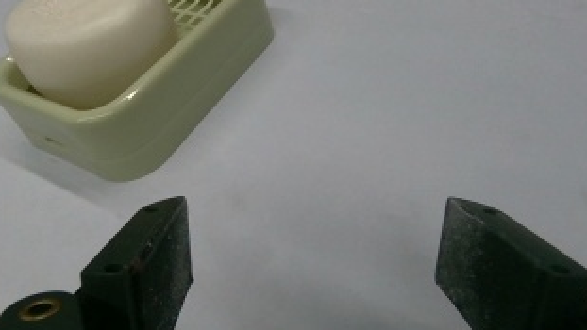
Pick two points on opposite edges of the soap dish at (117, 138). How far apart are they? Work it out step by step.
Real size: about 12.7 cm
Edges: (28, 138), (270, 26)
Size in the image = sqrt((270 - 28)^2 + (138 - 26)^2) = 267 px
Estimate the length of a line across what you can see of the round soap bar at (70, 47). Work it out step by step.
Real size: about 6.1 cm
Edges: (10, 47), (170, 47)
Size in the image = 170 - 10 = 160 px
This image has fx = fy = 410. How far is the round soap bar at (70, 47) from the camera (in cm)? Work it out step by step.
Distance = focal length * real size / size in the image = 410 * 6.1 / 160 = 15.6 cm
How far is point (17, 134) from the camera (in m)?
0.206
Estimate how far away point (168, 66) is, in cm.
16.2
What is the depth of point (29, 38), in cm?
15.4
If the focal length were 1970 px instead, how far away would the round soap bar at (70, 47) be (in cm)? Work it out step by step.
Distance = focal length * real size / size in the image = 1970 * 6.1 / 160 = 75.1 cm
